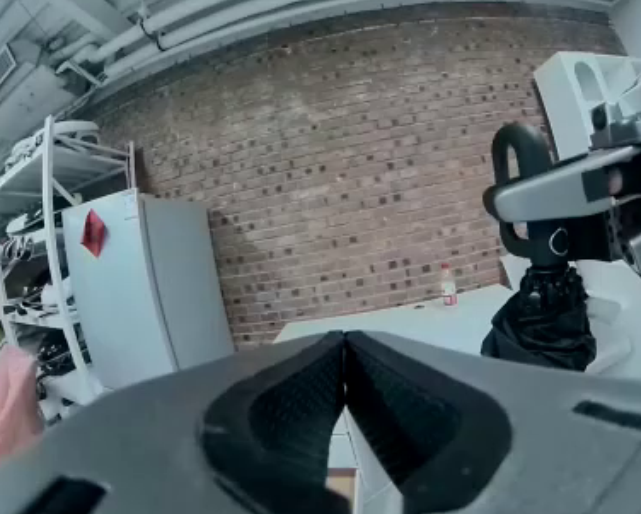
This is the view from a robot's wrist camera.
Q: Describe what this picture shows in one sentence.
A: A wide-angle view past dark gripper fingers shows a room with a brick wall, a pale refrigerator beside white shelves, a white table with a bottle, and another gripper holding a black folded umbrella.
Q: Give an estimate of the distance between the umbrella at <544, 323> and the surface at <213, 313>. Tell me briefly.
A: Best guess: 1.46 m.
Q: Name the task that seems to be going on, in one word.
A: Grasping
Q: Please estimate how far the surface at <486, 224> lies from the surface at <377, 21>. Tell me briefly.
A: About 1.43 m.
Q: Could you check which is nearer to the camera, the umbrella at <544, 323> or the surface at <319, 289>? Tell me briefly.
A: The umbrella at <544, 323>, by the look of it.
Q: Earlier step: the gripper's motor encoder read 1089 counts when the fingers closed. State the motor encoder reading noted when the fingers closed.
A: 1089 counts
